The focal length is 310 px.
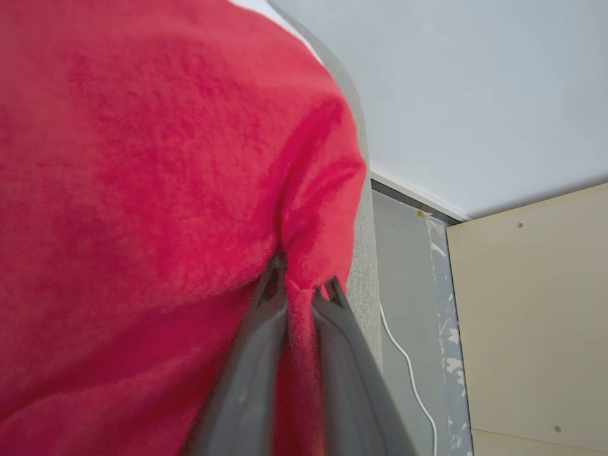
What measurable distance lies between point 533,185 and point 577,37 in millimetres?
364

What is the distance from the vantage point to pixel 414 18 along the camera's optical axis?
412 mm

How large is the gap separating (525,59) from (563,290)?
497mm

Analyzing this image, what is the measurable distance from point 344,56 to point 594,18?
0.319 m

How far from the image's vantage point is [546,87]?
480 mm

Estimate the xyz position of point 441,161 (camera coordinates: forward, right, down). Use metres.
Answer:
(0.662, 0.290, -0.141)

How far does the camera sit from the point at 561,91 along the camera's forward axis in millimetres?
481

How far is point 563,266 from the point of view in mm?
666

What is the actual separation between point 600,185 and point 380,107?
518 mm

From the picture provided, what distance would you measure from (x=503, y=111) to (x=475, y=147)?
3.76 inches

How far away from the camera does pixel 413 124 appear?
58.0 centimetres

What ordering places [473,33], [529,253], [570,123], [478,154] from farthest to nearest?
[529,253] → [478,154] → [570,123] → [473,33]

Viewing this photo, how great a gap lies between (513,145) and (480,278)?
1.207 ft

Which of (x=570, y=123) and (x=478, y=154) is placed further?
(x=478, y=154)

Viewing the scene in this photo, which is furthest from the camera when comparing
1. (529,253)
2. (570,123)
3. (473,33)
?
(529,253)

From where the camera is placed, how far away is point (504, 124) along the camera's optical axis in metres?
0.553

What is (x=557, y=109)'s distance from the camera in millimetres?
511

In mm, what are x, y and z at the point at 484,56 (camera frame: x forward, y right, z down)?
(451, 259, -246)

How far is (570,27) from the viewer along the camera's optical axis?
0.397 m

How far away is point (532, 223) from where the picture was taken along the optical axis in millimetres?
732

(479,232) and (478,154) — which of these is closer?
(478,154)

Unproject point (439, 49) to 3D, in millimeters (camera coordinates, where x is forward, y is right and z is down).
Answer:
(448, 191, -252)

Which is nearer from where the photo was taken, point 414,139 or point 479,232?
point 414,139
